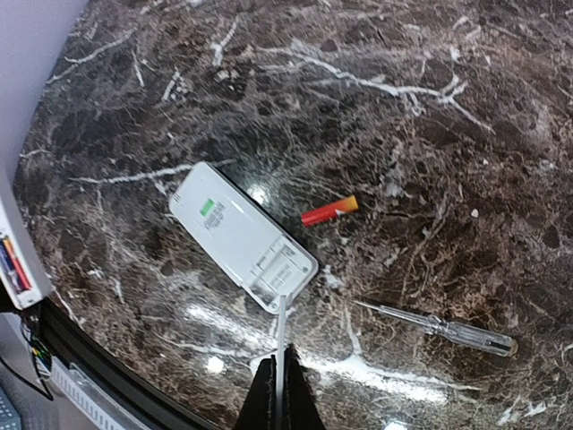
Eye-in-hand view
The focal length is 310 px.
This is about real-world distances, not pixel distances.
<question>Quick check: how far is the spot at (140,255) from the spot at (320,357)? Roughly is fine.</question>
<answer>Close to 0.20 metres.</answer>
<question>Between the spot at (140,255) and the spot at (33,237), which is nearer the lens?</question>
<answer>The spot at (140,255) is in front.</answer>
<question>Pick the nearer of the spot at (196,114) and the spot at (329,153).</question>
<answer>The spot at (329,153) is nearer the lens.</answer>
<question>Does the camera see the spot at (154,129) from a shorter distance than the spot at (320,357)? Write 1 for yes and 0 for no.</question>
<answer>0</answer>
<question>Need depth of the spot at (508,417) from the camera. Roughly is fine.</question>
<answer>Looks like 0.15 metres.</answer>
